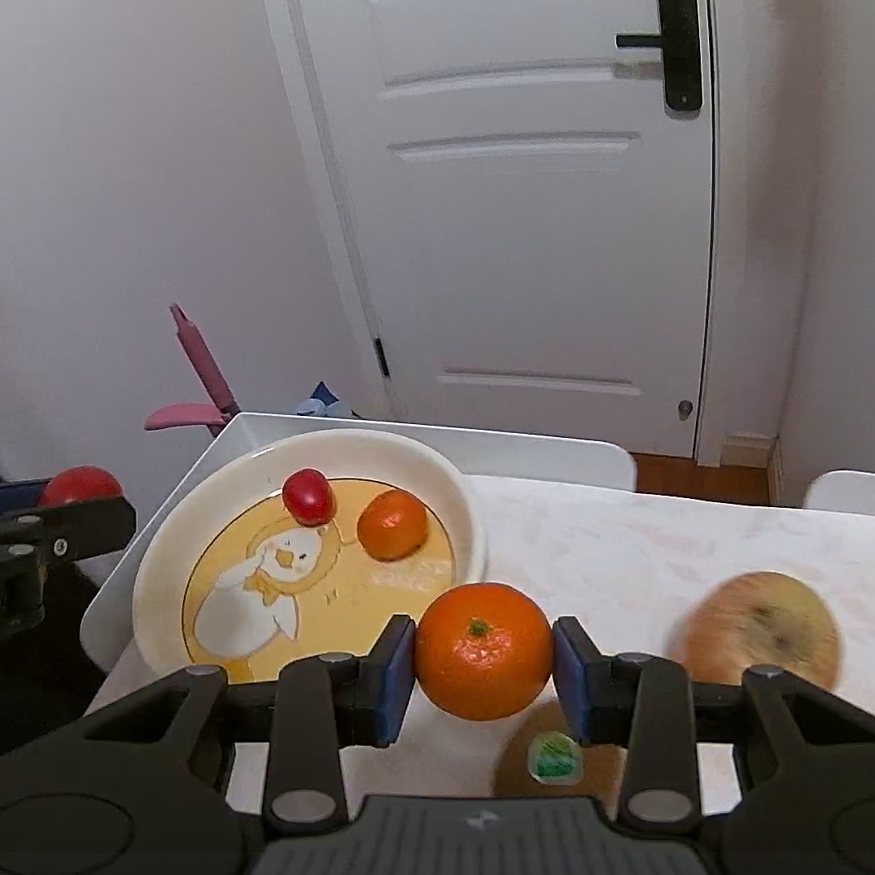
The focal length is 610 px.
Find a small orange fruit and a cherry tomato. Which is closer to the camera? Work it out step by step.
Small orange fruit: at (392, 524), depth ≈ 31.5 cm
Cherry tomato: at (307, 496), depth ≈ 34.8 cm
Depths: 31.5 < 34.8
Closer to the camera: small orange fruit
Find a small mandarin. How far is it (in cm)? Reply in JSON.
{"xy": [484, 662], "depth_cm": 12.3}
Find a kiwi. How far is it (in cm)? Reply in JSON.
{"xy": [553, 760], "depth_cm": 21.2}
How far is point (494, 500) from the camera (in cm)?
36.2
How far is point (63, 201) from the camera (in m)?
0.615
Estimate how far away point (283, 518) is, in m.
0.366
